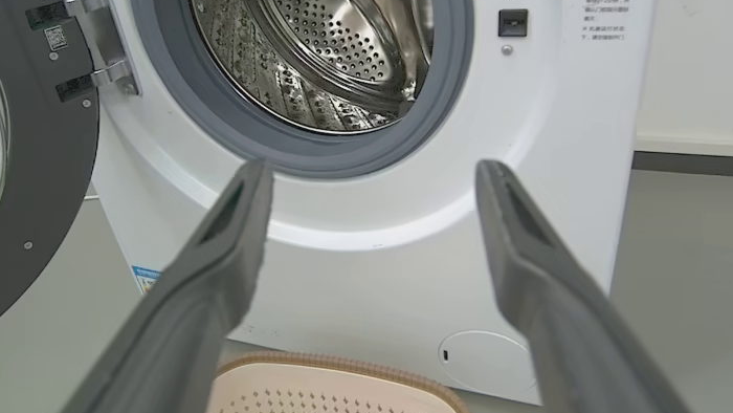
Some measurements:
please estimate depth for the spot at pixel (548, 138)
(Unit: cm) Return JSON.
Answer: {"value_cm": 43}
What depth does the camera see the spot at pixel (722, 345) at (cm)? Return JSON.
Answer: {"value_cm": 71}
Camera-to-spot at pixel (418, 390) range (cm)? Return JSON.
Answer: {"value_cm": 55}
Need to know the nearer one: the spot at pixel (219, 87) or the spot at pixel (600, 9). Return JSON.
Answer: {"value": "spot at pixel (600, 9)"}
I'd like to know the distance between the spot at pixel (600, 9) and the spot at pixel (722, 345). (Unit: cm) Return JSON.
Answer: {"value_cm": 57}
